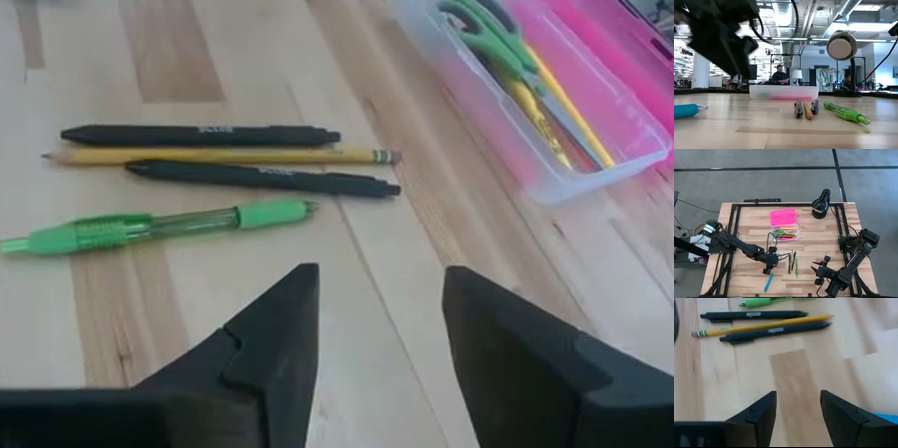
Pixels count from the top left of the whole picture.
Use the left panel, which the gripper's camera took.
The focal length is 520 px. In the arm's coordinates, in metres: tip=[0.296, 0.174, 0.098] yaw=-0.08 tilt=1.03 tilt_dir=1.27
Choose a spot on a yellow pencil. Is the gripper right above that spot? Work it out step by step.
Yellow pencil: at (223, 154)
Where the gripper would land: (252, 416)
Offset right in the image ≈ -0.028 m
Offset up in the image ≈ 0.125 m
Image right, in the arm's axes = (cos(yaw), sin(yaw)) = (cos(-0.08), sin(-0.08)) = (0.997, -0.080)
Image up, in the arm's axes = (-sin(yaw), cos(yaw)) = (0.080, 0.997)
Move = offset right × image right + offset up × image up = -0.028 × (0.997, -0.080) + 0.125 × (0.080, 0.997) = (-0.018, 0.127) m
Target = tip + move = (0.296, 0.174) + (-0.018, 0.127) = (0.278, 0.301) m
Length of the move = √((-0.018)² + 0.127²) = 0.128 m
Lined up (within 0.02 m)? 0.128 ≥ 0.02, so no
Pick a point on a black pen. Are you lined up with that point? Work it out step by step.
Black pen: at (199, 134)
Where the gripper would land: (252, 416)
Offset right in the image ≈ -0.042 m
Offset up in the image ≈ 0.134 m
Image right, in the arm's axes = (cos(yaw), sin(yaw)) = (cos(-0.08), sin(-0.08)) = (0.997, -0.080)
Image up, in the arm's axes = (-sin(yaw), cos(yaw)) = (0.080, 0.997)
Move = offset right × image right + offset up × image up = -0.042 × (0.997, -0.080) + 0.134 × (0.080, 0.997) = (-0.031, 0.137) m
Target = tip + move = (0.296, 0.174) + (-0.031, 0.137) = (0.265, 0.311) m
Length of the move = √((-0.031)² + 0.137²) = 0.140 m
Lined up (within 0.02 m)? 0.140 ≥ 0.02, so no
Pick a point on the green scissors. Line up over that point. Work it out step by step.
Green scissors: at (490, 35)
Where the gripper would land: (252, 416)
Offset right in the image ≈ 0.156 m
Offset up in the image ≈ 0.291 m
Image right, in the arm's axes = (cos(yaw), sin(yaw)) = (cos(-0.08), sin(-0.08)) = (0.997, -0.080)
Image up, in the arm's axes = (-sin(yaw), cos(yaw)) = (0.080, 0.997)
Move = offset right × image right + offset up × image up = 0.156 × (0.997, -0.080) + 0.291 × (0.080, 0.997) = (0.179, 0.278) m
Target = tip + move = (0.296, 0.174) + (0.179, 0.278) = (0.475, 0.452) m
Length of the move = √(0.179² + 0.278²) = 0.331 m
Lined up before the move (within 0.02 m)? 0.331 ≥ 0.02, so no
